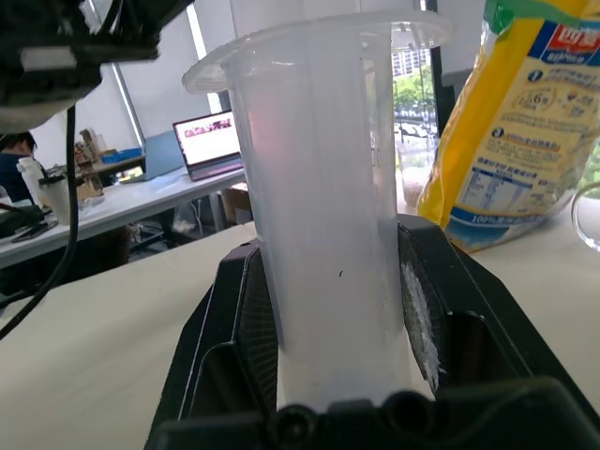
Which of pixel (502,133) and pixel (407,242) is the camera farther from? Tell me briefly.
It's pixel (502,133).
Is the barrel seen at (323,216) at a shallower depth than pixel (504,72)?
Yes.
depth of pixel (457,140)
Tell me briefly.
About 32.1 centimeters.
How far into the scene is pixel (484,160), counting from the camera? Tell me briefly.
Depth: 31.6 centimeters.
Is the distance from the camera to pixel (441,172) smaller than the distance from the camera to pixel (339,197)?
No.
